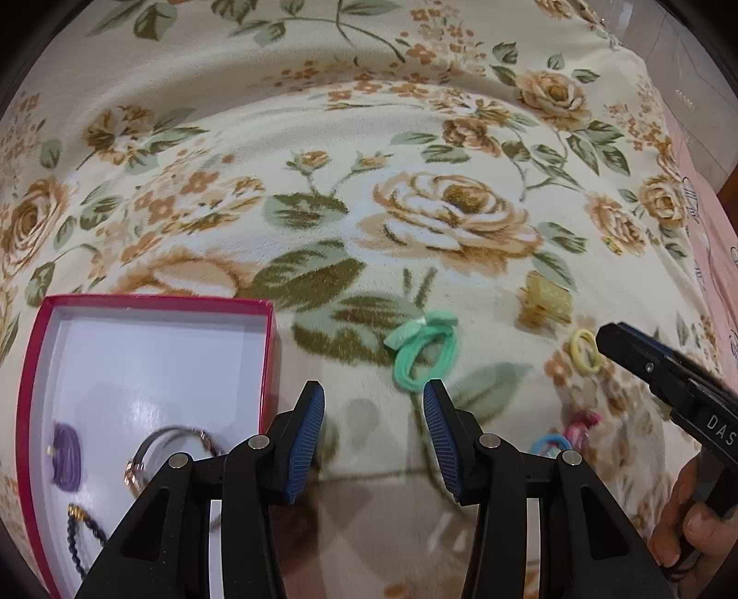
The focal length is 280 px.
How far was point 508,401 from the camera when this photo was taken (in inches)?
6.20

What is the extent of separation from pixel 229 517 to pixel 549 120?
0.617m

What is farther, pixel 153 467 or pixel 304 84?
pixel 304 84

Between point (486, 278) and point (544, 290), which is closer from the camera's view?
point (544, 290)

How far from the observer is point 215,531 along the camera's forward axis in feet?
0.325

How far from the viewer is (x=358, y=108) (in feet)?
0.876

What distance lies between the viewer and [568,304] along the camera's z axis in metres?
0.167

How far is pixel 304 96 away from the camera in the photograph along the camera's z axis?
0.873ft

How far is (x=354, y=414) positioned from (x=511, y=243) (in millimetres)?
181

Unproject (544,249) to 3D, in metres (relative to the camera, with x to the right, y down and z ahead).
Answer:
(0.152, -0.059, 0.215)

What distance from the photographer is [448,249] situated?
0.655ft

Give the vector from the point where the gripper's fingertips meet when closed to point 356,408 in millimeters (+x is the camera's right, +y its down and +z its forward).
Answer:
(-9, 16, 19)

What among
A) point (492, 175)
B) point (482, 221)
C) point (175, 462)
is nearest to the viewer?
point (175, 462)

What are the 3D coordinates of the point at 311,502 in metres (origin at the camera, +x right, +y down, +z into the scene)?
(-0.032, 0.096, 0.121)

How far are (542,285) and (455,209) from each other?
0.097m

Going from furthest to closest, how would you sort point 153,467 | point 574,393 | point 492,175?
point 492,175 > point 574,393 > point 153,467

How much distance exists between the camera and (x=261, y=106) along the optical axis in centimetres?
25.3

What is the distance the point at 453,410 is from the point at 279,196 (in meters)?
0.201

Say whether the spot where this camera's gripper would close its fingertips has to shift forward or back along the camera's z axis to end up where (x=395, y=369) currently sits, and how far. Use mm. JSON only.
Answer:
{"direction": "forward", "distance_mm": 22}

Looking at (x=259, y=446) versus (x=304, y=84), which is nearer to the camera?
(x=259, y=446)

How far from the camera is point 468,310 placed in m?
0.181

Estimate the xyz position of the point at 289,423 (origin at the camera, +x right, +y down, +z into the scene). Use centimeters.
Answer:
(-2.8, 3.6, 8.8)

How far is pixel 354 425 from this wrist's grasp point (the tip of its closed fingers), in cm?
3.0

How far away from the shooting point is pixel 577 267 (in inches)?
8.43

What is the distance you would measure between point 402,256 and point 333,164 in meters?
0.113

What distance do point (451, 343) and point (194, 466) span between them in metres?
0.144

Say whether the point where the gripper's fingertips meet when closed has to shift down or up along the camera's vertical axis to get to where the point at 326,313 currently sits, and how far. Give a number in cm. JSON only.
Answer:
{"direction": "up", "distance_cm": 3.6}
